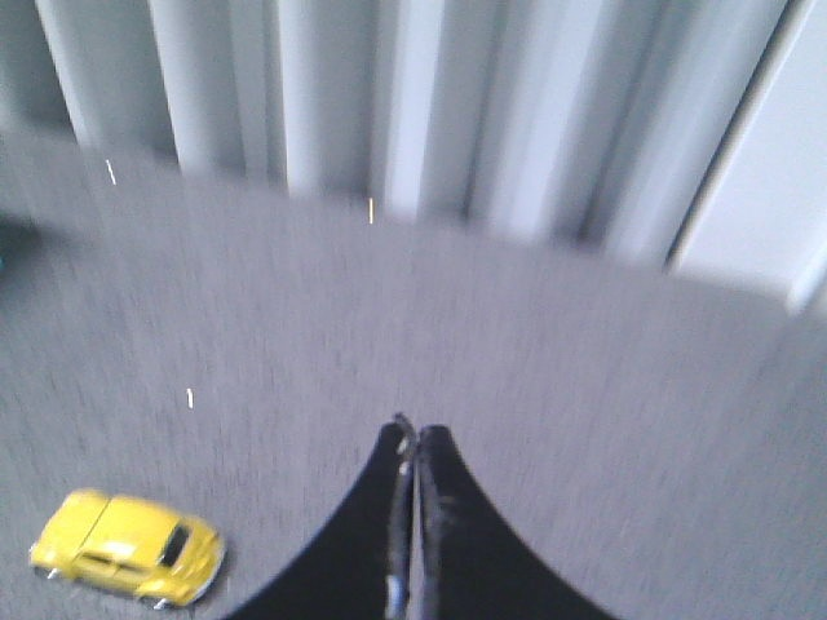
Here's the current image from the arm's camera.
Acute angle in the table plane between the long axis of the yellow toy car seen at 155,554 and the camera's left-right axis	12 degrees
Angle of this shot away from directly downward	46 degrees
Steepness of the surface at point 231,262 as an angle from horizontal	0 degrees
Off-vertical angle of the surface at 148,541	87 degrees
